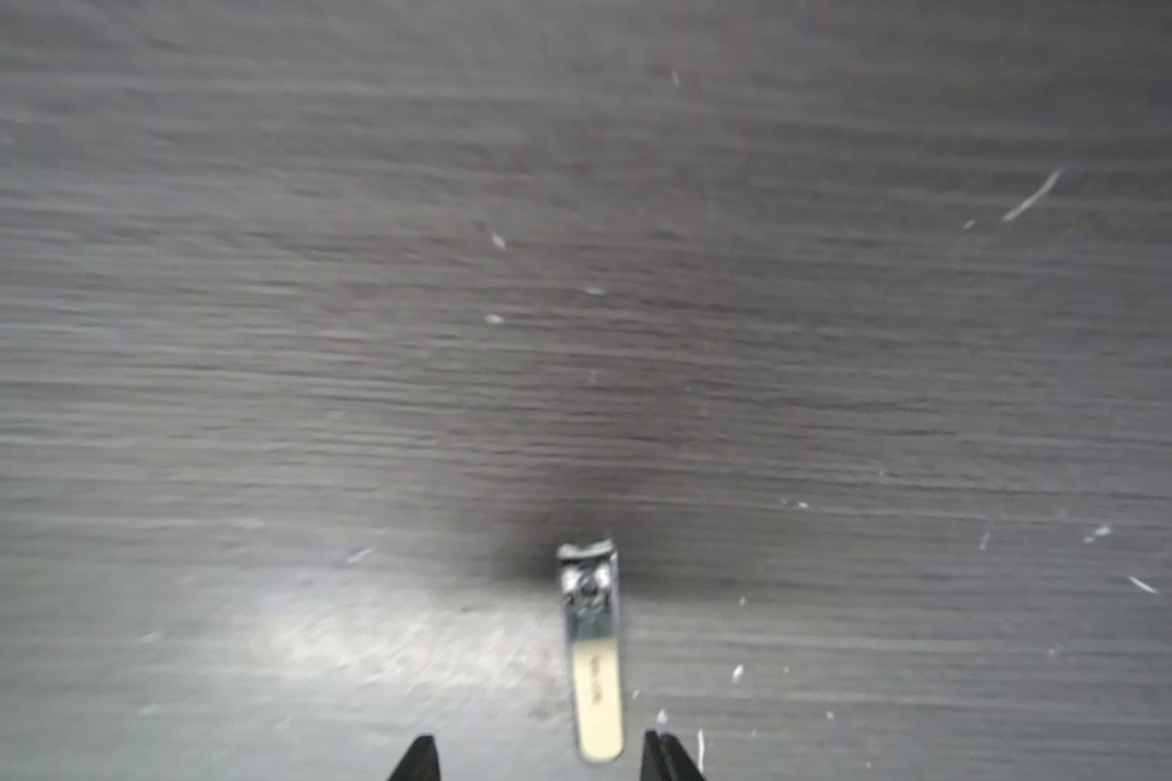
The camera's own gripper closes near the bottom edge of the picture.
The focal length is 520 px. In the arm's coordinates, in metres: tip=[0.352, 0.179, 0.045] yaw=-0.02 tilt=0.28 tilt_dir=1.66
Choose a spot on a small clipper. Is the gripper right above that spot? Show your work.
Small clipper: pixel (587, 563)
Where the gripper would land: (569, 661)
Gap right in the image ≈ 0.005 m
Gap up in the image ≈ 0.024 m
Image right, in the arm's axes = (cos(yaw), sin(yaw)) = (cos(-0.02), sin(-0.02)) = (1.000, -0.020)
Image up, in the arm's axes = (-sin(yaw), cos(yaw)) = (0.020, 1.000)
Move = gap right × image right + gap up × image up = 0.005 × (1.000, -0.020) + 0.024 × (0.020, 1.000) = (0.005, 0.024) m
Target = tip + move = (0.352, 0.179) + (0.005, 0.024) = (0.357, 0.203) m
Distance to move = √(0.005² + 0.024²) = 0.025 m
Lined up (within 0.02 m)? 0.025 ≥ 0.02, so no
